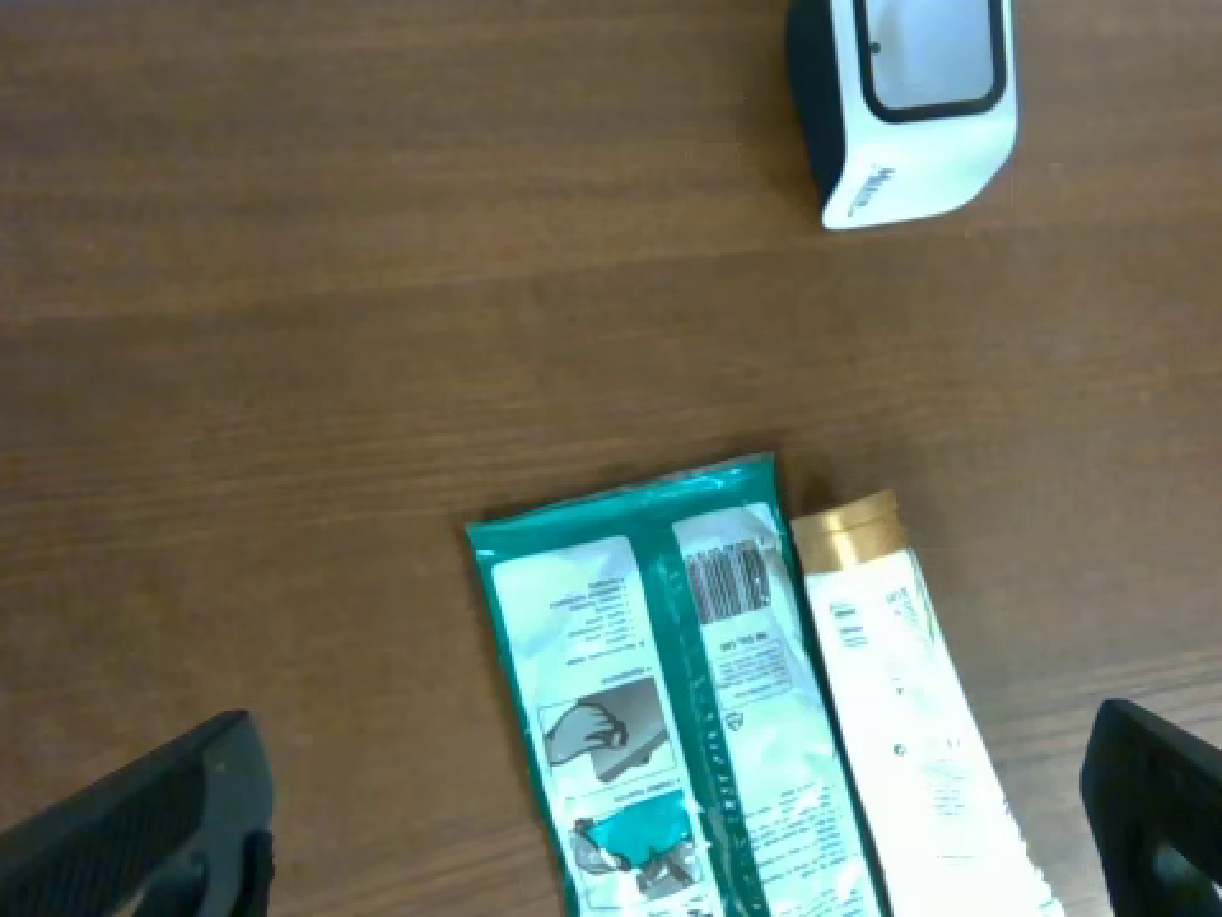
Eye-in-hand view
Width-wise, the barcode at (x=726, y=571) comes in at 3.4cm.
The pale green packet at (x=642, y=599) is at a depth of 36.1cm.
Straight-line distance, the barcode at (x=726, y=571) to the pale green packet at (x=642, y=599): 4.0cm.
